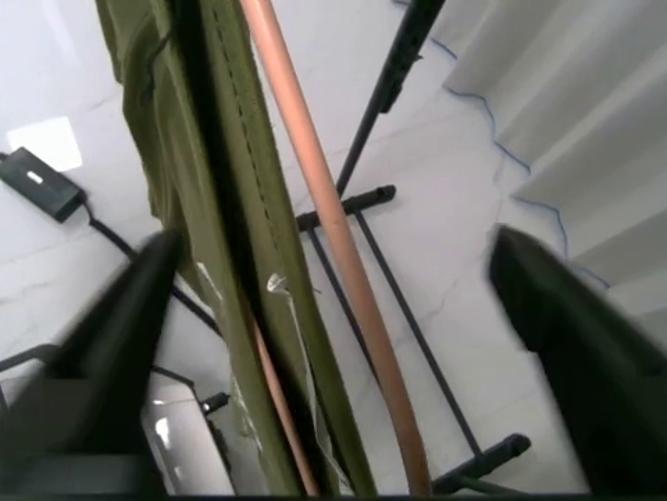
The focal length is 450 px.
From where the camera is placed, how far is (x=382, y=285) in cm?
118.3

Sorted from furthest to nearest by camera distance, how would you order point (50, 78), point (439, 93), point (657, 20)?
point (439, 93), point (50, 78), point (657, 20)

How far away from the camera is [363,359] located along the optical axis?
1119 mm

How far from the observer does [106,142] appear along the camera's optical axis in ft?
3.802

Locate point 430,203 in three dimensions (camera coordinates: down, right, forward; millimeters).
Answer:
(-134, 273, 1303)

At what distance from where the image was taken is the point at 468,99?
4.771 feet

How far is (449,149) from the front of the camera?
4.530ft

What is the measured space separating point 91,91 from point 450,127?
105.7 centimetres

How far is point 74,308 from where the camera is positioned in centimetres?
99.9

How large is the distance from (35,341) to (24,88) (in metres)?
0.690

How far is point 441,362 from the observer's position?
1.149m

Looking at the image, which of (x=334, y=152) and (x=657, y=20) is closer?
(x=657, y=20)

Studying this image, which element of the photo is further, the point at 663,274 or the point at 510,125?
the point at 510,125

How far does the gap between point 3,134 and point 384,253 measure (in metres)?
1.040

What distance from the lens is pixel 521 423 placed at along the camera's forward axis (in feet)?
3.719

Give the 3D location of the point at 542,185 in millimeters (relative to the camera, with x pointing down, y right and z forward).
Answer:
(-180, 578, 1283)

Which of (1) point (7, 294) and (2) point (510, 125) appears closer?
(1) point (7, 294)

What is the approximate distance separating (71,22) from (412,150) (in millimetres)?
1071

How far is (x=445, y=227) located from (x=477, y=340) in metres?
0.318

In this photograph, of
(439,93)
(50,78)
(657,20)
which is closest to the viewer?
(657,20)

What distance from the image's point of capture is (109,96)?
1.207 m

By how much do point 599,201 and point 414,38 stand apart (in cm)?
80.4

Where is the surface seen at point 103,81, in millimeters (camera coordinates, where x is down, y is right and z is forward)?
(-477, -648, 1217)
